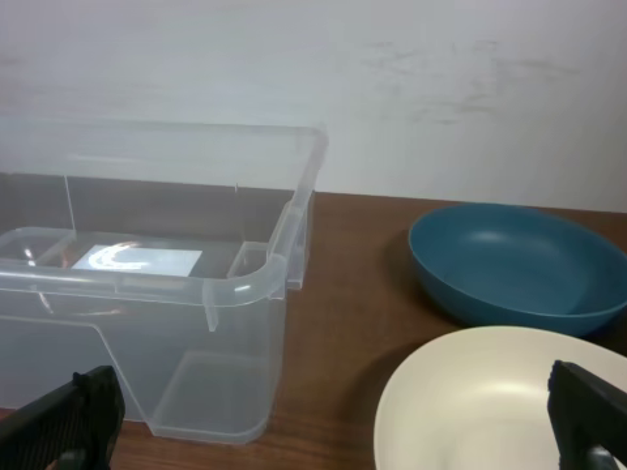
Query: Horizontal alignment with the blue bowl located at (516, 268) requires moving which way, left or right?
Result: Right.
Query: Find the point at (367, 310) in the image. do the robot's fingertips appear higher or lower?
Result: Lower.
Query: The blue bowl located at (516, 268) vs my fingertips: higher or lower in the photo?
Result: Higher.
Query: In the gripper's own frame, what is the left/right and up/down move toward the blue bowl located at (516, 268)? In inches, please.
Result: Right by 8.0 in, then down by 6.0 in.
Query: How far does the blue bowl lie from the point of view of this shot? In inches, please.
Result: 17.9 in.
